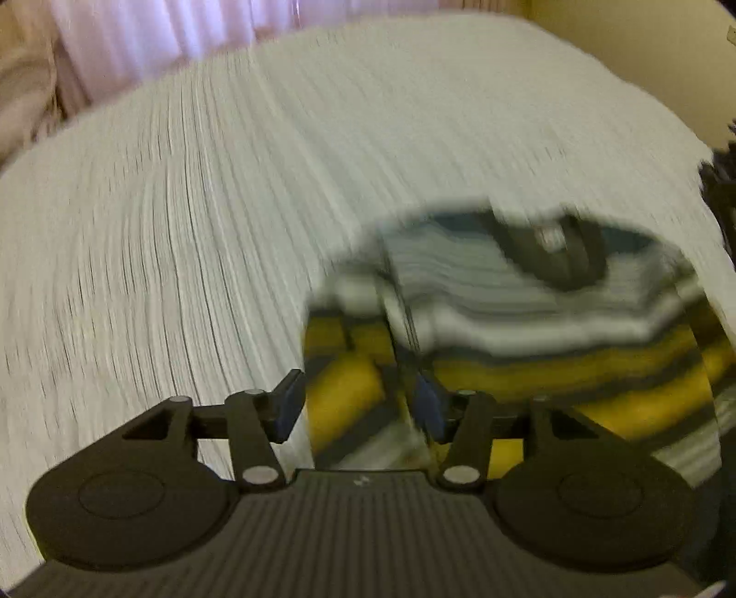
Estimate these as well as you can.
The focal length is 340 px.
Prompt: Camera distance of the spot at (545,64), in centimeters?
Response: Depth: 58.9 cm.

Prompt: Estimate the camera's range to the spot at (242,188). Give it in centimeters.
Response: The depth is 36.3 cm.

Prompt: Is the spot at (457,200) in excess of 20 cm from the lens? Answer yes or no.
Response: Yes

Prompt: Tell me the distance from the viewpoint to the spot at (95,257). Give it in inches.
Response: Maybe 12.8 in.

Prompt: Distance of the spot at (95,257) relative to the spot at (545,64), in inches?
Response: Close to 37.7 in.

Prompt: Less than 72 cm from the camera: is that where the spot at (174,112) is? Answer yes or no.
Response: Yes

